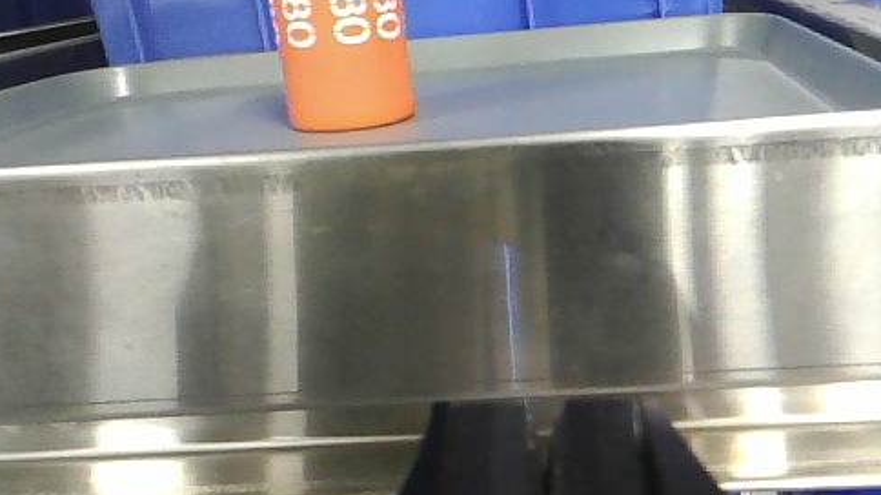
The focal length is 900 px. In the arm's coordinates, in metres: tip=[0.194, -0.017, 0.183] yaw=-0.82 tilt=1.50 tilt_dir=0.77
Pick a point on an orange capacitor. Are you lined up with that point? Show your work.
Orange capacitor: pixel (332, 4)
Spot straight below the gripper: (535, 441)
Offset right in the picture ≈ -0.066 m
Offset up in the picture ≈ 0.218 m
Picture right, in the arm's axes = (cos(yaw), sin(yaw)) = (cos(-0.82), sin(-0.82)) = (0.682, -0.731)
Picture up, in the arm's axes = (-sin(yaw), cos(yaw)) = (0.731, 0.682)
Move = offset right · picture right + offset up · picture up = -0.066 · (0.682, -0.731) + 0.218 · (0.731, 0.682) = (0.114, 0.197) m
New position = tip + move = (0.194, -0.017) + (0.114, 0.197) = (0.308, 0.180) m
Distance to move = √(0.114² + 0.197²) = 0.228 m
Lined up (within 0.02 m)? 0.228 ≥ 0.02, so no
